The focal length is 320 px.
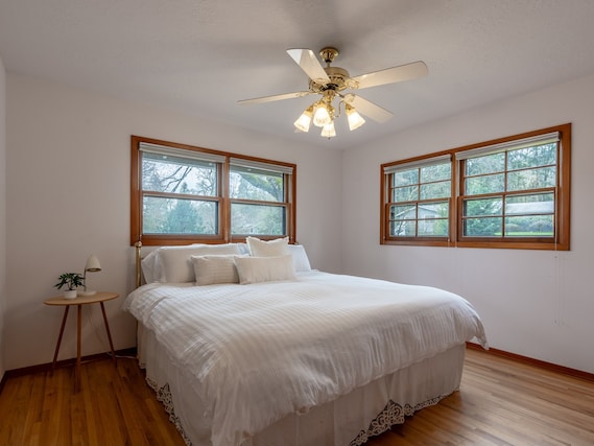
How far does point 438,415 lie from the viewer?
2.08 metres

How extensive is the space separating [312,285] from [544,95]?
2.71 metres

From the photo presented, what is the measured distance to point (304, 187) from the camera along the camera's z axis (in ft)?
14.7

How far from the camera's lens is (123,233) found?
119 inches

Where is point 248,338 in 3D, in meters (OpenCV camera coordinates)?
(-0.22, 0.52, 1.40)

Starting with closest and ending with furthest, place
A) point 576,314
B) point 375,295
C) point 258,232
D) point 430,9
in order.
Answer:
point 430,9
point 375,295
point 576,314
point 258,232

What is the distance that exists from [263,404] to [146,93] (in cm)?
284

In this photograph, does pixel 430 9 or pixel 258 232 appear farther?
pixel 258 232

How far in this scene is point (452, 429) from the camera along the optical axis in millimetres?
1928

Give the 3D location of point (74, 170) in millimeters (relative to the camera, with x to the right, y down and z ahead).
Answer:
(-2010, -471, 2779)

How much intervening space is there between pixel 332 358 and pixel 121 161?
271 centimetres

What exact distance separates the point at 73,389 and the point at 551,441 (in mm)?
3124

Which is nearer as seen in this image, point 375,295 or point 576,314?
point 375,295

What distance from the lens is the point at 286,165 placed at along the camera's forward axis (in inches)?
168

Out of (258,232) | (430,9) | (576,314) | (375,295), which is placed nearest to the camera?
(430,9)

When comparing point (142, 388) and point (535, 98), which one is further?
point (535, 98)

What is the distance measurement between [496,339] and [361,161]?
2.69 metres

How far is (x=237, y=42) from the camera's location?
2.13 meters

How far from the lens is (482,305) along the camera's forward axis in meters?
3.34

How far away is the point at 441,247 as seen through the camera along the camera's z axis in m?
3.71

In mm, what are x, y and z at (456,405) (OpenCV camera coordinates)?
(1083, 1243, 2204)

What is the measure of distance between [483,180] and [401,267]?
4.49 feet

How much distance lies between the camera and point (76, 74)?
8.37ft
